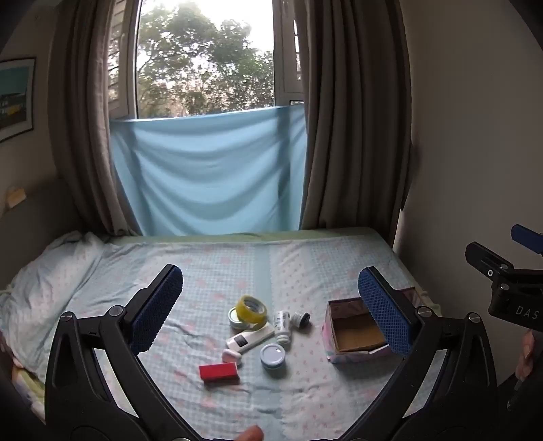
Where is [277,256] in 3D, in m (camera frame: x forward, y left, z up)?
(0.906, -0.022, -0.218)

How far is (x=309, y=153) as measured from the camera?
961mm

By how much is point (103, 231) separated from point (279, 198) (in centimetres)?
117.4

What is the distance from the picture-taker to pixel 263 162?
3.788 ft

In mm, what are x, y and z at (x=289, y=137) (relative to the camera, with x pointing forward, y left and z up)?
(1105, -96, 382)

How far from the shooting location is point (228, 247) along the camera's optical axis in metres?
0.969

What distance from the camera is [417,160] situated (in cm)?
85.8

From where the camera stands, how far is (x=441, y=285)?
2.207 ft

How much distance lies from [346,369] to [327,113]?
3.208 ft

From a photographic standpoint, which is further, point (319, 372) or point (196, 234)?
point (196, 234)

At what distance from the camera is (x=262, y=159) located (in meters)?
1.148

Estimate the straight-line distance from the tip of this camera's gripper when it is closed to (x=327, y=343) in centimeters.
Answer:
55.3

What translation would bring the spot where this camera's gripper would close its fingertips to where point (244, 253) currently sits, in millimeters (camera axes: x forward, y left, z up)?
(796, 128, -175)

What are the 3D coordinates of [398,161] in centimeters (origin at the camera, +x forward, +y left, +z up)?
(92.3, -65.3, 23.5)

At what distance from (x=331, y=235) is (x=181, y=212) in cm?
91.3

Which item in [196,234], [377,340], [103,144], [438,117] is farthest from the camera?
[196,234]

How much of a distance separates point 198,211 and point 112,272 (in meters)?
0.653

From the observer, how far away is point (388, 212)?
103.7 centimetres

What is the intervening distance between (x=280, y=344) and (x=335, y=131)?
2.892 feet

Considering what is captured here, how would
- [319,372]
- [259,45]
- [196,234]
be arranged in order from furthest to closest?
1. [196,234]
2. [259,45]
3. [319,372]

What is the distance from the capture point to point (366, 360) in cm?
43.7

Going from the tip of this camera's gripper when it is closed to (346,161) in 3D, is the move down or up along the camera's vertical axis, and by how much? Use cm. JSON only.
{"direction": "up", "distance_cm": 26.3}

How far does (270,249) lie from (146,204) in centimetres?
89.8

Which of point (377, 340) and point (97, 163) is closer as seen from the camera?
point (377, 340)

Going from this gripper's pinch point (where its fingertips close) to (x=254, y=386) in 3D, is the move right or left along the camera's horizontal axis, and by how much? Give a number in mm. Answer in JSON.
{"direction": "left", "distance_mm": 48}

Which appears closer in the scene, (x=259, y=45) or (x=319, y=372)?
(x=319, y=372)

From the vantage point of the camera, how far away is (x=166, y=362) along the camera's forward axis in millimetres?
443
